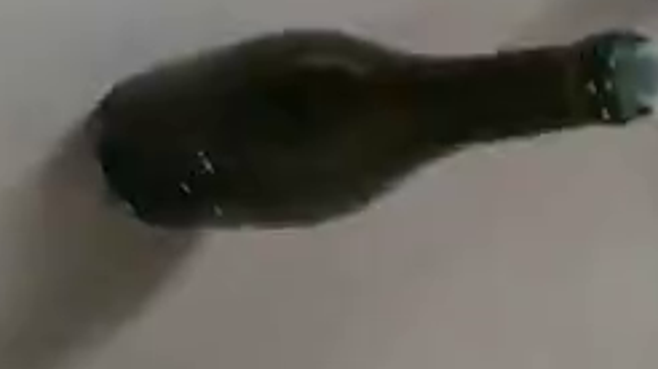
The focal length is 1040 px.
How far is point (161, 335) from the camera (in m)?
0.540
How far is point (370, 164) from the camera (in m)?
0.394
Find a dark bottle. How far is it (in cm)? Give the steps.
Position in the image: (276, 132)
Endpoints: (371, 44), (371, 201)
Size in pixels = 201 - 44 = 157 px
True size ≈ 6.1 cm
Distance from the camera = focal length * true size / size in pixels = 1040 * 6.1 / 157 = 40.4 cm
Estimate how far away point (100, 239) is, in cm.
52.3
